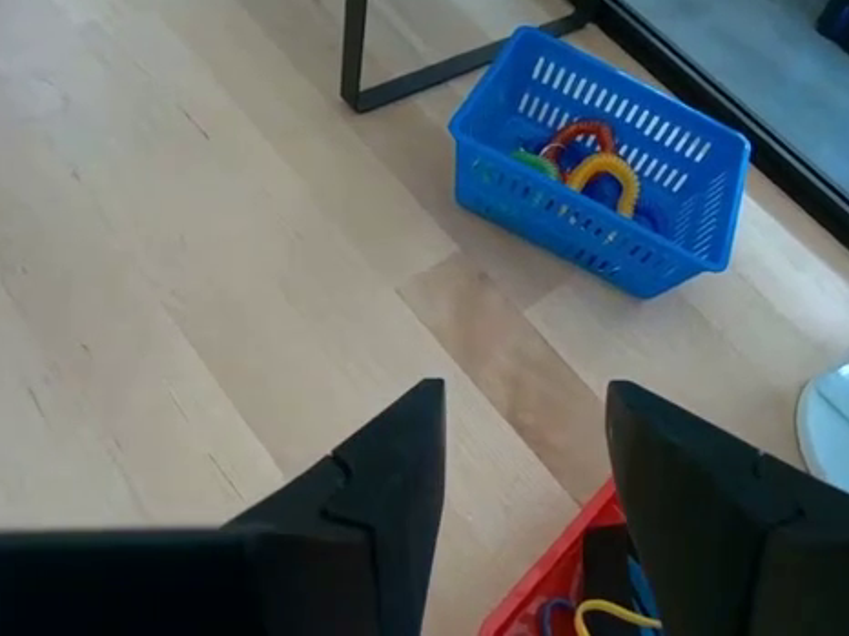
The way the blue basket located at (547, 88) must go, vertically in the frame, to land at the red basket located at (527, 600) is down.
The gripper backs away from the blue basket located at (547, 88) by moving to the left.
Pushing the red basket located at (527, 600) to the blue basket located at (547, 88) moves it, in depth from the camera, farther
